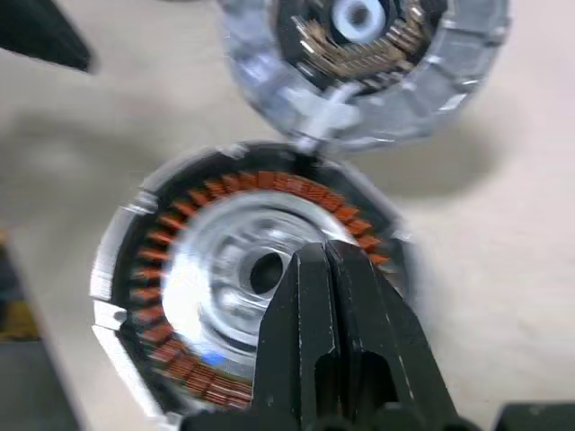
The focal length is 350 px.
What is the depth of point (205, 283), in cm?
10.4
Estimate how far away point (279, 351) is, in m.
0.061
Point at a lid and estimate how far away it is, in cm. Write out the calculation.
Location: (406, 60)
Edges: (234, 75), (485, 75)
Size in pixels = 485 − 234 = 251 px
Actual size ≈ 8.2 cm
Distance = focal length × actual size / size in pixels = 350 × 8.2 / 251 = 11.4 cm
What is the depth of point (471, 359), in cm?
12.5
